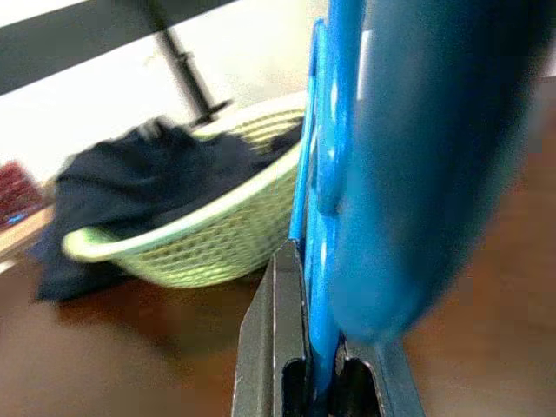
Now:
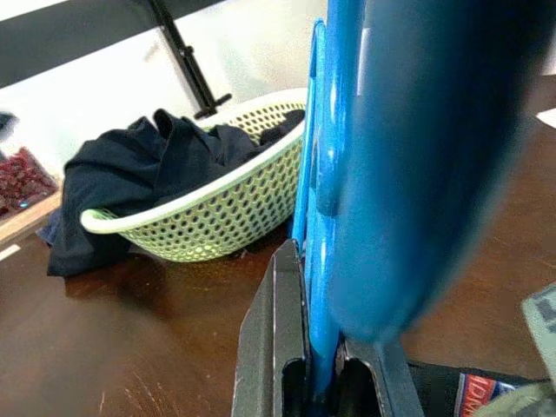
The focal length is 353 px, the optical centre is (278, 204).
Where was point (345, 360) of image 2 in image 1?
on the gripper
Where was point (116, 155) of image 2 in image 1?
[109, 169]
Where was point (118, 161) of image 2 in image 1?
[111, 174]
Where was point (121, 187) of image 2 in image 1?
[114, 203]
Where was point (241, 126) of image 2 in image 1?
[240, 134]
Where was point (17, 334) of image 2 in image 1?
[2, 367]
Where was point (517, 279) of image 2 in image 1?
out of view
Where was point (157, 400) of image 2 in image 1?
out of view
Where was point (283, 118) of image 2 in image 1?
[288, 125]
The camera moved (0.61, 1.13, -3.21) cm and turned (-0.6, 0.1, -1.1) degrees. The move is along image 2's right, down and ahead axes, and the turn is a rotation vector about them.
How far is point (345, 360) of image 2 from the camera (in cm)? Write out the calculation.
In image 1: it moves with the camera, so can't triangulate
Depth by eye ≈ 6.5 cm
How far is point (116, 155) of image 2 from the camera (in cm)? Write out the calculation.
In image 1: (109, 169)
Lens distortion: small
Corrected for the turn = (109, 169) rotated by (0.6, -0.1, 1.1) degrees = (109, 162)
Disparity in x = 109 - 116 = -7 px, too small to triangulate
Depth by eye ≈ 43.3 cm
